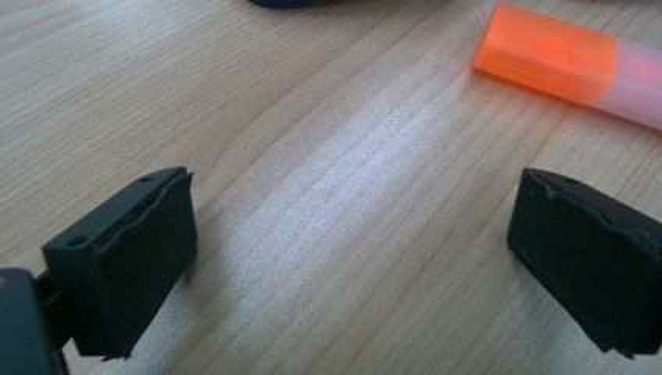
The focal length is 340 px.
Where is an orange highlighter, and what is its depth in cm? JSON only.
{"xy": [562, 66], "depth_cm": 10.7}
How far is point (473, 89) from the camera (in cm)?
12.0
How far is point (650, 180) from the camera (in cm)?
10.7
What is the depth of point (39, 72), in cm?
12.2
